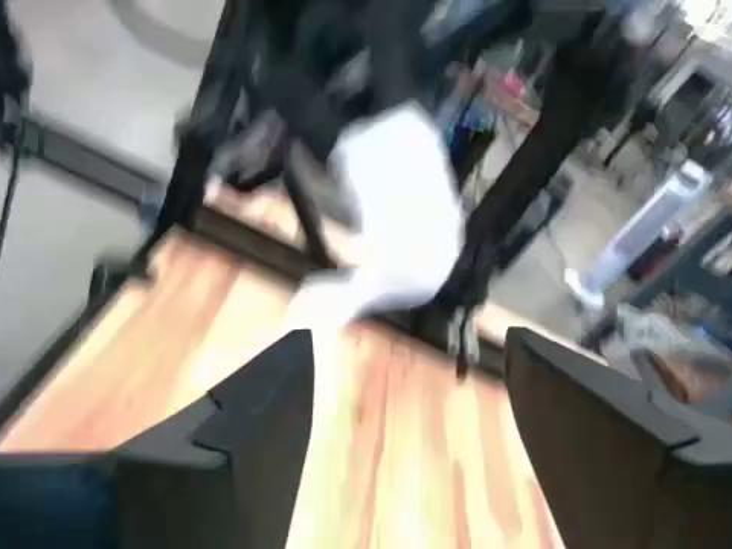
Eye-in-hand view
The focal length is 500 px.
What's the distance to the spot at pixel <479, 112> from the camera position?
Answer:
1.953 metres
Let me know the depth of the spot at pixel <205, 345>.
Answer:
0.519 metres
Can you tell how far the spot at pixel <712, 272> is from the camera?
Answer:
1.850 metres
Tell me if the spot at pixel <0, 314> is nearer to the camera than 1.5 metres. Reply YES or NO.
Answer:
YES
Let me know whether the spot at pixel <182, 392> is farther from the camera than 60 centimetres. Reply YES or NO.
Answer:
NO
